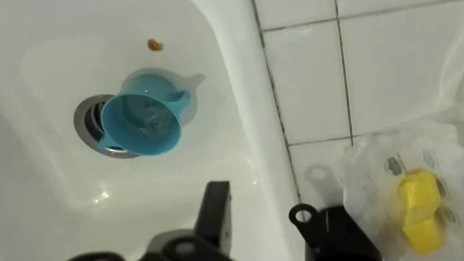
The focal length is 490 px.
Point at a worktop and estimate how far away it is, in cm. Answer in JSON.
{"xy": [407, 60], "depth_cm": 36.5}
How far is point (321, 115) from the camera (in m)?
0.401
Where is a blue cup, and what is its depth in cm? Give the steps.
Position in the image: (143, 119)
Edges: (139, 154), (149, 74)
Apparent size = √((149 - 139)² + (154 - 74)²) = 81 px
Actual size ≈ 9.7 cm
Depth = focal length × actual size / apparent size = 490 × 9.7 / 81 = 58.7 cm
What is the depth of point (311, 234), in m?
0.406
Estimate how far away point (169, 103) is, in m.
0.560
